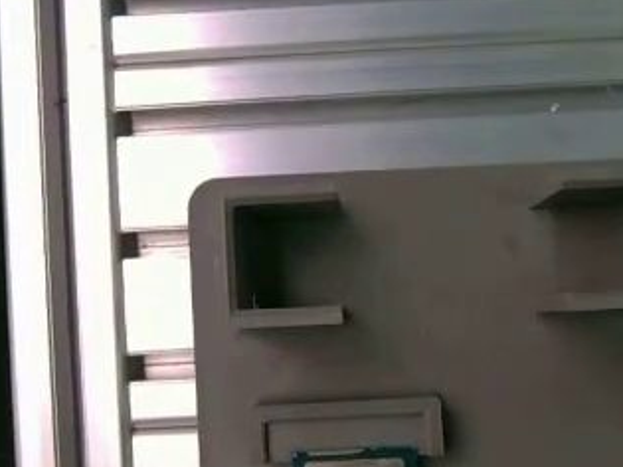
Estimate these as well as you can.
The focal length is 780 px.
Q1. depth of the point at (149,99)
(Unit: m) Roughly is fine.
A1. 0.26

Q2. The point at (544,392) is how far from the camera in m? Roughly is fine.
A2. 0.24

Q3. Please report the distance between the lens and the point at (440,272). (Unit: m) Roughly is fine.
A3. 0.25

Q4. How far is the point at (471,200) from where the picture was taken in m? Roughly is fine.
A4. 0.25

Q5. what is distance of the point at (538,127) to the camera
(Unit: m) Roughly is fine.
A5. 0.26

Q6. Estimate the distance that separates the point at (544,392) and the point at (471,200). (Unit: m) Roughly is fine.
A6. 0.07

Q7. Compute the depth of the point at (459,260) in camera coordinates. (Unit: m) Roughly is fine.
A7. 0.25

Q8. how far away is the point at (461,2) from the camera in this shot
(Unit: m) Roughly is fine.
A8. 0.26

